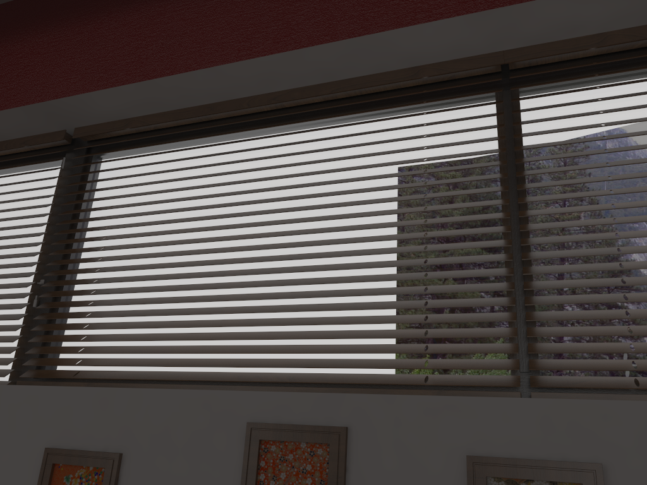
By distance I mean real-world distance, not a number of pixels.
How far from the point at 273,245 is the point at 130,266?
48 centimetres

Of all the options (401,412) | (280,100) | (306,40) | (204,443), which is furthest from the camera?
(280,100)

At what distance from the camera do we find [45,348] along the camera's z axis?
5.57 feet

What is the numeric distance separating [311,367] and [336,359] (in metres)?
0.07

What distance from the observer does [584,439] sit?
2.86ft

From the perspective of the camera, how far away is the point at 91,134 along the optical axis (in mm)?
1914

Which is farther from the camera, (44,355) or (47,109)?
(47,109)

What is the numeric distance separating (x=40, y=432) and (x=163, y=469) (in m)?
0.34

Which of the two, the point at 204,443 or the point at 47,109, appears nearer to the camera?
the point at 204,443

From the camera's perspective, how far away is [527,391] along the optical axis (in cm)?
121

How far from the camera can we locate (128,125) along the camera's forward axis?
1.86 meters

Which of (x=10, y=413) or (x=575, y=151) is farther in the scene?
(x=575, y=151)

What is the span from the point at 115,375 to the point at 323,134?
91 cm

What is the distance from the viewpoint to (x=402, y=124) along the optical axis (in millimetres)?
1585

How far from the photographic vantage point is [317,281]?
56.5 inches

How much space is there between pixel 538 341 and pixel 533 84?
0.64 meters

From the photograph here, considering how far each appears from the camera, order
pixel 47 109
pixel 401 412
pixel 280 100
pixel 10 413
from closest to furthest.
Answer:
pixel 401 412, pixel 10 413, pixel 280 100, pixel 47 109

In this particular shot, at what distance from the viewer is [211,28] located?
1.65 meters

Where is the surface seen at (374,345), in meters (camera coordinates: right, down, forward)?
(0.12, 0.25, 1.35)

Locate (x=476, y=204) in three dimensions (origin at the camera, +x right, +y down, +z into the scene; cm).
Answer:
(37, -9, 136)

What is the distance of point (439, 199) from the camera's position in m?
1.47

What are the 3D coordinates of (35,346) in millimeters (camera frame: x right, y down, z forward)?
(-894, 323, 1741)

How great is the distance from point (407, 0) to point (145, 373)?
1.21m
